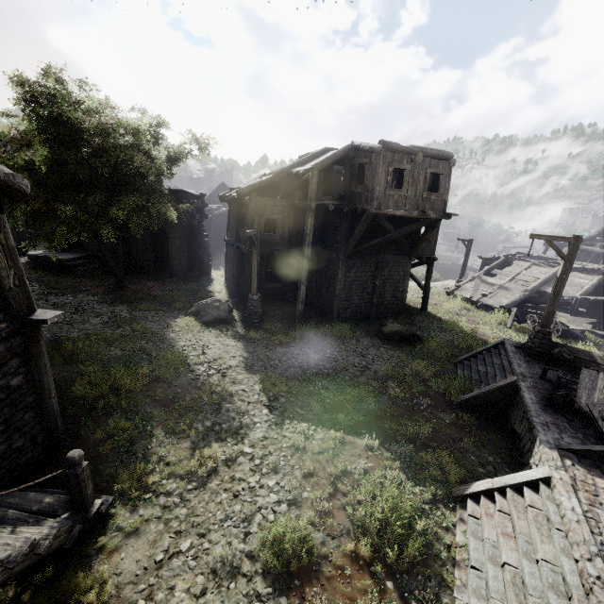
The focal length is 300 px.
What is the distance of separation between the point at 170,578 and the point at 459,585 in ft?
17.7

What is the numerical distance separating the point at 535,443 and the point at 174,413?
392 inches

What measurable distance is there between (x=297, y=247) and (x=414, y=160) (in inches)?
308

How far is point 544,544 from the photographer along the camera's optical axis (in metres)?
5.47

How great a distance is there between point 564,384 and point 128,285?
23254 mm

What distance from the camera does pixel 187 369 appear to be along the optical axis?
37.0 feet

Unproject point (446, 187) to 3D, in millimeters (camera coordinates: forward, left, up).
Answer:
(15977, -7664, 6066)

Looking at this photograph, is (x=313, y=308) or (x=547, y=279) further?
(x=547, y=279)

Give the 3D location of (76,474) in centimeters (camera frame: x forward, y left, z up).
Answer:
(562, 419, -321)

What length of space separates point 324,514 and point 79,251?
26047mm

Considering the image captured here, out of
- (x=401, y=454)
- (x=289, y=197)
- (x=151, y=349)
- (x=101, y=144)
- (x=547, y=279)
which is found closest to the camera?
(x=401, y=454)

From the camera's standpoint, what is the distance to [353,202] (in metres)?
16.0

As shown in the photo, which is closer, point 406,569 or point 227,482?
point 406,569

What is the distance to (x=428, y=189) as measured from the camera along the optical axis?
1841 cm

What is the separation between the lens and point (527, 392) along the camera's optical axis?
9398 millimetres

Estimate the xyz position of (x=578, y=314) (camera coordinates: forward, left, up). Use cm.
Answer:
(2164, -1985, -91)

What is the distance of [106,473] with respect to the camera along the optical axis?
7383 mm

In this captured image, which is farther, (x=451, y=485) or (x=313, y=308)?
(x=313, y=308)

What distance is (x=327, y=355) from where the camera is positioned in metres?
14.0

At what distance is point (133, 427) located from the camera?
851cm

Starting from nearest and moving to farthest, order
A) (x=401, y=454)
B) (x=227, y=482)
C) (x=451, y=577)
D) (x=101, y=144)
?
(x=451, y=577)
(x=227, y=482)
(x=401, y=454)
(x=101, y=144)

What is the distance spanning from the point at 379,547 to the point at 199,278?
22.2 m

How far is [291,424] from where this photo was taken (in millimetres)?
9555
